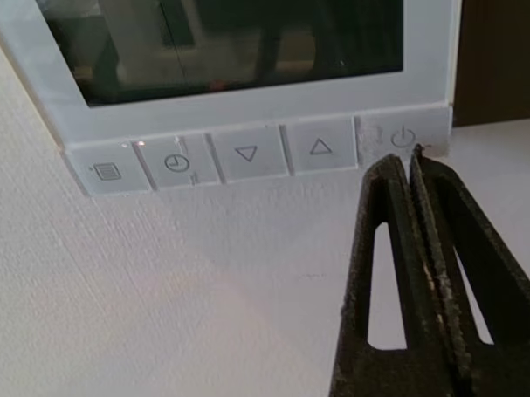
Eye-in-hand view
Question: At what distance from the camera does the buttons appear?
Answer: The depth of the buttons is 12.5 centimeters.

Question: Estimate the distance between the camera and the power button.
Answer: From the lens, the power button is about 12.2 centimeters away.

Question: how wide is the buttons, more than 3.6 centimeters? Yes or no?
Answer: no

